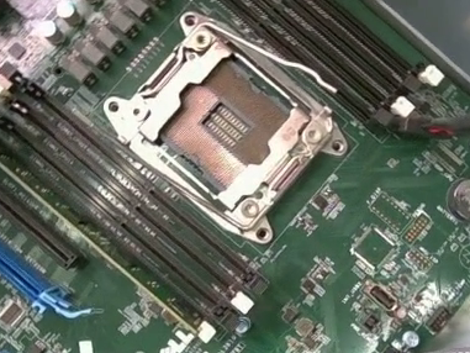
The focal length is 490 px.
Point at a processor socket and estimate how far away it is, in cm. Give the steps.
Pixel: (220, 120)
Edge pixels: (164, 62), (297, 175)
Size in the image = √((297 − 164)² + (175 − 62)²) = 175 px
Physical size ≈ 8.4 cm
Depth = focal length × physical size / size in the image = 490 × 8.4 / 175 = 23.5 cm
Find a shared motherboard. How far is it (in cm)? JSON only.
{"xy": [159, 199], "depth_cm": 22.9}
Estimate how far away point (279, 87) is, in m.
0.236
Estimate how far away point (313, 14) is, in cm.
23.6
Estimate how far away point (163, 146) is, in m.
0.234
